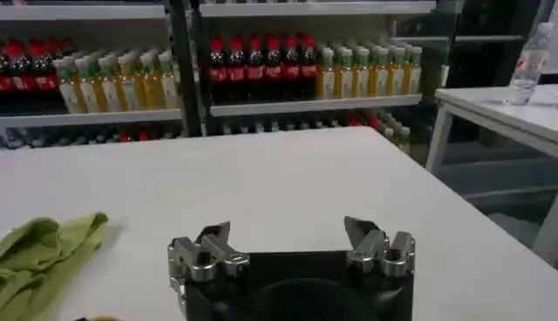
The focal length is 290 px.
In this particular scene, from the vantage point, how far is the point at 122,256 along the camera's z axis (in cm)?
34.2

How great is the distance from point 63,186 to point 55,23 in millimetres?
1115

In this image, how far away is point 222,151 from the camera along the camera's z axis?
23.95 inches

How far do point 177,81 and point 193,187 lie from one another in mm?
650

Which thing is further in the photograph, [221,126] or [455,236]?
[221,126]

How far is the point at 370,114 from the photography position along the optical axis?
137.0cm

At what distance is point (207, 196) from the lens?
0.457 meters

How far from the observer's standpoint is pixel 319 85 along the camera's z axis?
118.2 cm

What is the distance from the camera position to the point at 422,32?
3.977 feet

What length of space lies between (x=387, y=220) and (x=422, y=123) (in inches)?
40.45

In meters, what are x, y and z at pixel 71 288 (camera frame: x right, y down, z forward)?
(-0.222, 0.128, 0.299)

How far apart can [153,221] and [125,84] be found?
0.880 meters

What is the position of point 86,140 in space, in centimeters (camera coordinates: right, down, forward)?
(-85.3, -11.4, 124.6)

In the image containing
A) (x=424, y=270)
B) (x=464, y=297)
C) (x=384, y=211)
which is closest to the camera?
(x=464, y=297)

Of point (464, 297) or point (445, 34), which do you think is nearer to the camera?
point (464, 297)

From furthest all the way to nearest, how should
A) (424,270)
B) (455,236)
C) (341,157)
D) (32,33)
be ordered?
(32,33), (341,157), (455,236), (424,270)

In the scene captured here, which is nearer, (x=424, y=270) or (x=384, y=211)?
(x=424, y=270)

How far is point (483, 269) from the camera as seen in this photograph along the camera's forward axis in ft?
1.048

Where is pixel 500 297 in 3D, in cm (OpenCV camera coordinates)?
(21.9, 13.2, 28.7)

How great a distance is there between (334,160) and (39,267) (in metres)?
0.463

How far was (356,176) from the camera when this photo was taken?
0.510m

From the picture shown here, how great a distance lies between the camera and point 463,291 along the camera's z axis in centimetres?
29.4

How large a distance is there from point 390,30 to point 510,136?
0.870 meters
